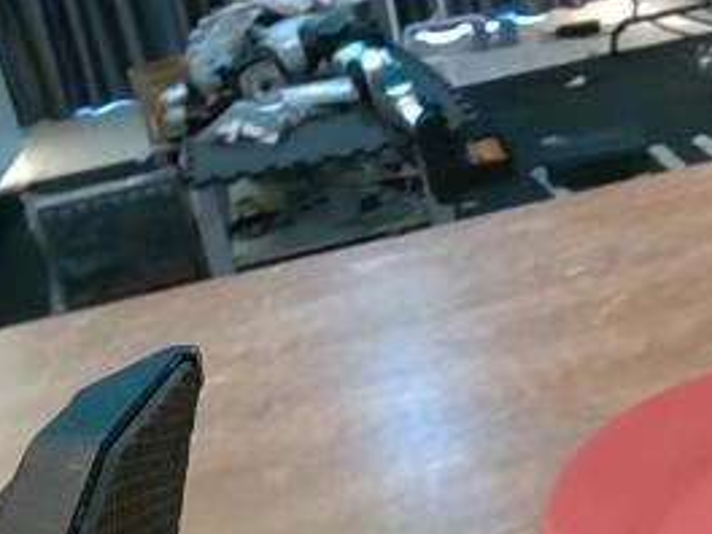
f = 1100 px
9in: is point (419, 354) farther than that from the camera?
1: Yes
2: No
1: Yes
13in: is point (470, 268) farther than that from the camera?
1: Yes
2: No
1: Yes
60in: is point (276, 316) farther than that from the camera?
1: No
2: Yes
1: No
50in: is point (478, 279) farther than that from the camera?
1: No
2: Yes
1: No
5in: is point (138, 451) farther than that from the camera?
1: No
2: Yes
1: No
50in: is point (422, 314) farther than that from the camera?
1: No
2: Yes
1: No
